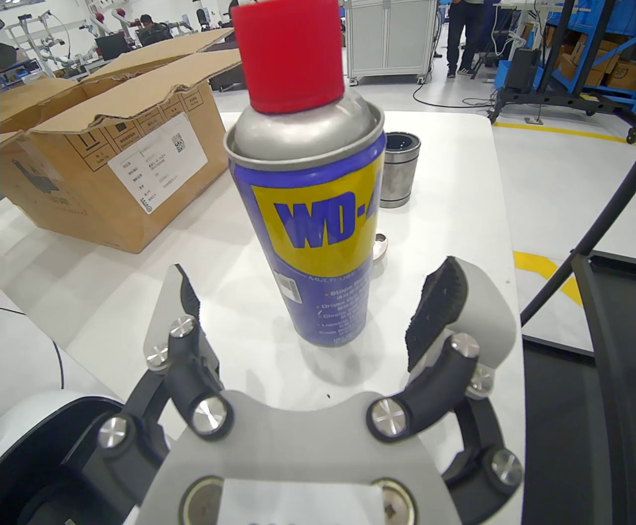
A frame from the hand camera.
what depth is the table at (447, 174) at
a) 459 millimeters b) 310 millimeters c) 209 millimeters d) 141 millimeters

b)

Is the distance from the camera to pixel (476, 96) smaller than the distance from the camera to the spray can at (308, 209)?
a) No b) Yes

a)

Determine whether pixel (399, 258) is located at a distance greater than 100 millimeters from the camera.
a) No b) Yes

b)

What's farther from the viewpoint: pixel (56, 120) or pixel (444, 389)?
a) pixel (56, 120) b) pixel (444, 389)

a)

